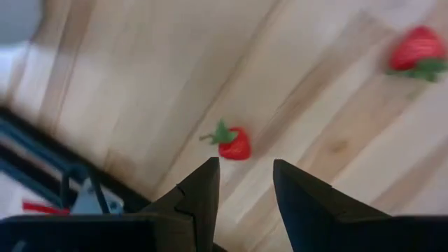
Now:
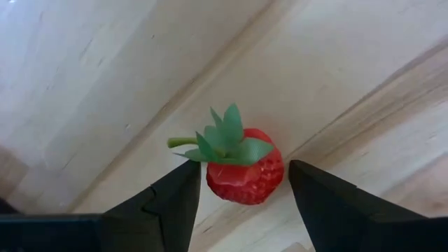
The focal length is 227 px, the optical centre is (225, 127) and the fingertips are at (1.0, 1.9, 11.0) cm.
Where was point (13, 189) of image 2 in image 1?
[131, 177]
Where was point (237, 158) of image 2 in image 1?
[226, 140]
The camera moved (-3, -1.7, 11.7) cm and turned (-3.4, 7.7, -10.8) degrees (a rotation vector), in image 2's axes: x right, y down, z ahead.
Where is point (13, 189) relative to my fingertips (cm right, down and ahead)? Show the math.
Match in image 1: (131, 177)
Lens distortion: small
Without the rotation = (131, 177) rotated by (3.4, -7.7, 10.8) degrees = (87, 144)
Shift in x = 87 - 13 = 74 px
Pixels from centre = 87 - 225 = -138 px
Depth = (focal length * move right - pixels from centre * move ahead) / shift = (227 * (-3) - (-138) * 11.7) / 74 = (-681 - (-1614.6)) / 74 = 933.6 / 74 = 12.6 cm
Right of the camera = (x - centre x) * depth / focal length = (13 - 225) * 12.6 / 227 = -11.8 cm
Down from the camera = (y - centre y) * depth / focal length = (189 - 127) * 12.6 / 227 = 3.4 cm
From the fingertips = (right, down, depth) - fingertips = (-11.8, 3.4, 12.6) - (1.0, 1.9, 11.0) = (-12.8, 1.5, 1.6) cm
Between the fingers? no
